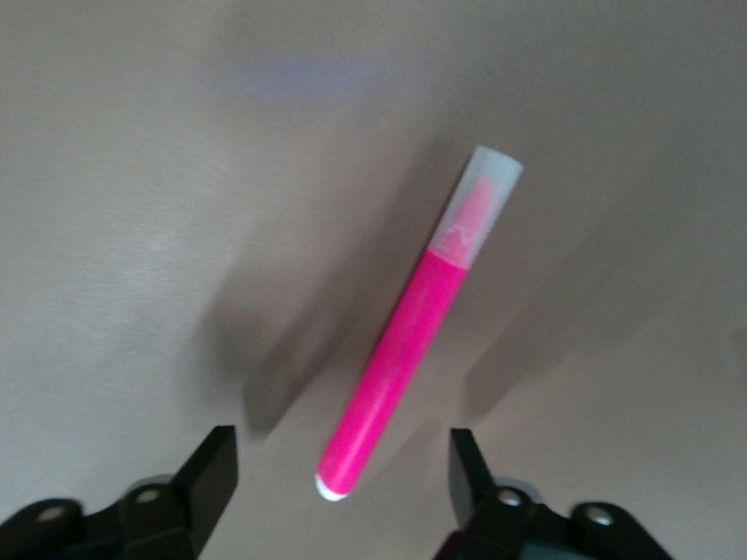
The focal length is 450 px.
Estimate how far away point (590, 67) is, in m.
0.14
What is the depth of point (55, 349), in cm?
14.8
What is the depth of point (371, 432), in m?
0.16
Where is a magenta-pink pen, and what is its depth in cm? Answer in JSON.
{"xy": [491, 174], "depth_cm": 13.9}
